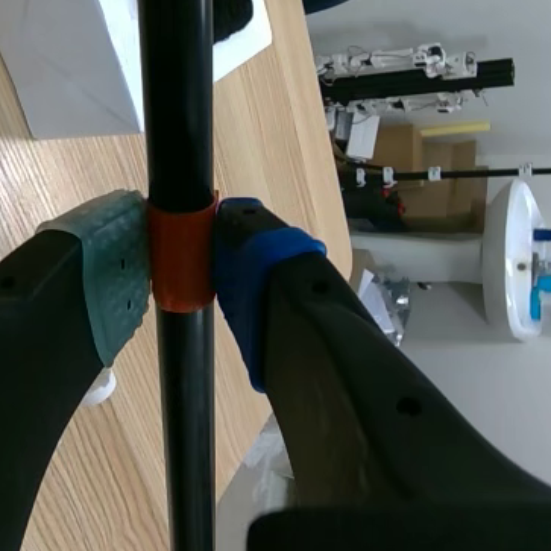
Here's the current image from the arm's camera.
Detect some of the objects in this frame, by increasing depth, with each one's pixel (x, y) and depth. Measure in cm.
- white sink: [512, 217], 206.0 cm
- cardboard box: [362, 260], 225.9 cm
- white box: [365, 128], 228.3 cm
- cardboard box: [399, 147], 242.0 cm
- cardboard box: [443, 207], 251.9 cm

